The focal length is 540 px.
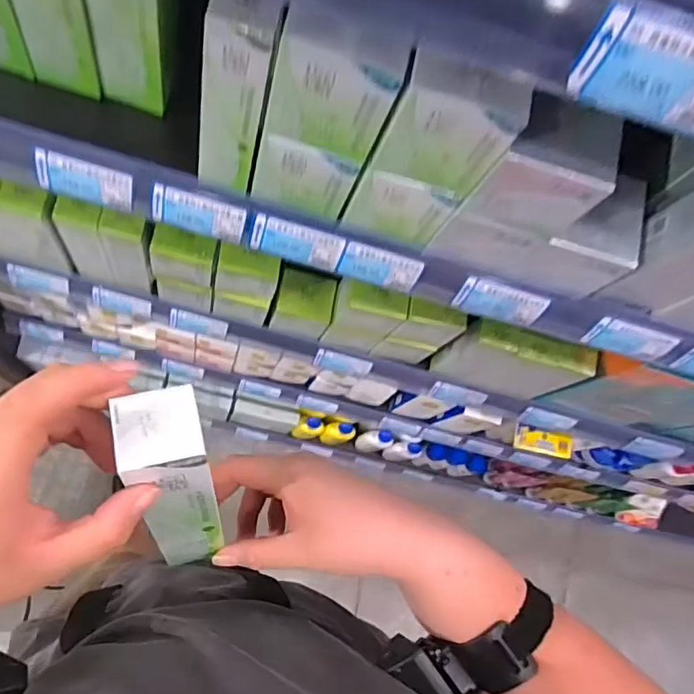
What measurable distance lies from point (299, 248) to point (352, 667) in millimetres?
350

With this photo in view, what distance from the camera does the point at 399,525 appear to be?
334 mm

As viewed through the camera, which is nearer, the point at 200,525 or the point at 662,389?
the point at 200,525

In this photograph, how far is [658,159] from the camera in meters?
0.539

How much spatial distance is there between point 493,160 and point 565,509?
1.323m

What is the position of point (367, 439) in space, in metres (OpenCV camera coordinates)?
(0.044, 0.227, 1.301)

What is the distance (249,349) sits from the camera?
3.009ft

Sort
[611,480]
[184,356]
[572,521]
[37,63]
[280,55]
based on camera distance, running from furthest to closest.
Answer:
[572,521] → [611,480] → [184,356] → [37,63] → [280,55]

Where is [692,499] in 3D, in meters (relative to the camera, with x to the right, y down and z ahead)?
(0.729, 0.339, 1.248)

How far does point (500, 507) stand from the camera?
147.8 centimetres

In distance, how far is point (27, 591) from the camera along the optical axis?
219 mm

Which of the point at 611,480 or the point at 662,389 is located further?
the point at 611,480

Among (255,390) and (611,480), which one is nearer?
(255,390)

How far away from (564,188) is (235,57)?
232 millimetres

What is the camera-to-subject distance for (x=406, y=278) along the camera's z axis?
1.743 ft

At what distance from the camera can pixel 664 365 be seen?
1.963ft

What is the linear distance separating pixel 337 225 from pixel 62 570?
1.188 ft

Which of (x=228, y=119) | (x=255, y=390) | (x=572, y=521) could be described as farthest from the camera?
(x=572, y=521)

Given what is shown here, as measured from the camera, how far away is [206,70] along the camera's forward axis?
37.0 cm

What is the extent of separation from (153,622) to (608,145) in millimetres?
434

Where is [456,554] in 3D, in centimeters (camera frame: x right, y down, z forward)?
(6.6, 12.9, 33.0)

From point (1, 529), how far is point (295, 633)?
21.6 centimetres

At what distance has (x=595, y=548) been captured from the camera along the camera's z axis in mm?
1542
